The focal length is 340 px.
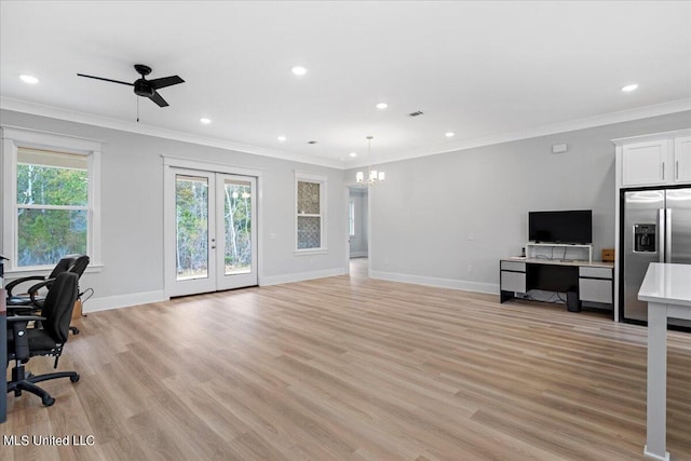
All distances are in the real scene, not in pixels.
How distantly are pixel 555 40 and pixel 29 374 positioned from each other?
537 cm

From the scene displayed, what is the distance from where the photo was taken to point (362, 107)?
4797 millimetres

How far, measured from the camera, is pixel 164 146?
19.6ft

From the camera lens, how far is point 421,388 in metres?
2.69

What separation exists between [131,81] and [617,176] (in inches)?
250

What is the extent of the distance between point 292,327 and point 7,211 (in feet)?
13.5

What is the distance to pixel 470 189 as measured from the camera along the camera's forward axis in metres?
6.77

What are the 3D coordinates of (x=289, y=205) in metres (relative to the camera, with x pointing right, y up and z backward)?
(-1.30, 0.58, -7.95)

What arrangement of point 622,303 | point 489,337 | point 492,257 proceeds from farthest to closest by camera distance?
1. point 492,257
2. point 622,303
3. point 489,337

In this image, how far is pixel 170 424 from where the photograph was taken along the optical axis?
7.32ft

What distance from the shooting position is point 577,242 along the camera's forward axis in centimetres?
536

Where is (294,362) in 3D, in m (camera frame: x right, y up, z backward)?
(-0.49, -1.25, -3.23)

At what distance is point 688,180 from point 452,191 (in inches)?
136

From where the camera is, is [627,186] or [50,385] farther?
[627,186]

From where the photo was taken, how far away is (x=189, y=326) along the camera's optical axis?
4.41 metres

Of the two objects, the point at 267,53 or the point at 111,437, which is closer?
the point at 111,437

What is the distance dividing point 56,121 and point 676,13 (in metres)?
7.15

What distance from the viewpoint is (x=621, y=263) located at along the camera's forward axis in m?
4.61

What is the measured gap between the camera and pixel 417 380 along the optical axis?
282 cm

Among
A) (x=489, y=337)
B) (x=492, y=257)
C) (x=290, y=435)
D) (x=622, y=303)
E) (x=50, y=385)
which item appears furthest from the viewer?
(x=492, y=257)

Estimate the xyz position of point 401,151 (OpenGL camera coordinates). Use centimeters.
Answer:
(126, 179, -771)

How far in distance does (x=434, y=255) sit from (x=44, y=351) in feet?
20.8

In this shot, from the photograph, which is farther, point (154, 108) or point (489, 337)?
point (154, 108)
